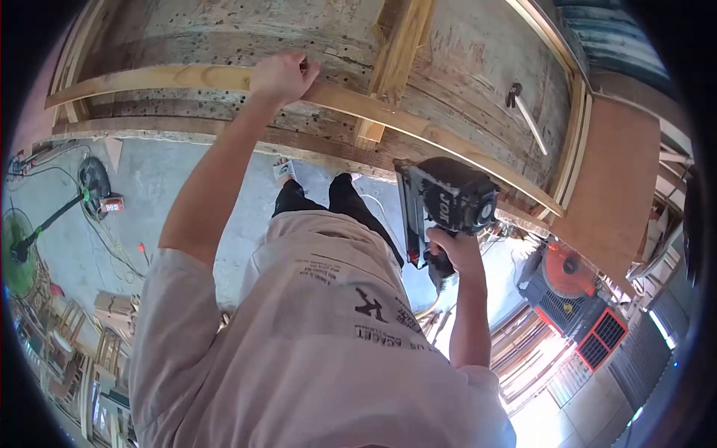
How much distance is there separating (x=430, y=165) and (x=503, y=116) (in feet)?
1.634

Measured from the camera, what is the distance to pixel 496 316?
2.857 m

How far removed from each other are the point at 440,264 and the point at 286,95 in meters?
0.378

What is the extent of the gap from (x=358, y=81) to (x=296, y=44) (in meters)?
0.163

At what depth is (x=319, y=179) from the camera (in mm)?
1199

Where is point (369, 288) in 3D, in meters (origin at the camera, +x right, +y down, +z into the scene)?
(0.021, 0.071, 0.274)

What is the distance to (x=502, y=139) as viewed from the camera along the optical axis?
22.57 inches

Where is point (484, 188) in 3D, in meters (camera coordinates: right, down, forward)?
(0.157, -0.050, 0.238)

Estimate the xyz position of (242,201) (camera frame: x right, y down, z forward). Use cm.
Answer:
(-62.2, -16.4, 118.9)

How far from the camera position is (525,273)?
2378 mm

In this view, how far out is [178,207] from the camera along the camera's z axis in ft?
0.679

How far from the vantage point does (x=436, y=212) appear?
301mm

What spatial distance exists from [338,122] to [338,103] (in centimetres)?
10.5

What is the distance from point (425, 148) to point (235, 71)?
1.500ft

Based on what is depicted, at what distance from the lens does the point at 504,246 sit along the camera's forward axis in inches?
77.78

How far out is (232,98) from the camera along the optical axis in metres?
0.366

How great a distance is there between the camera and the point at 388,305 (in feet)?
0.912
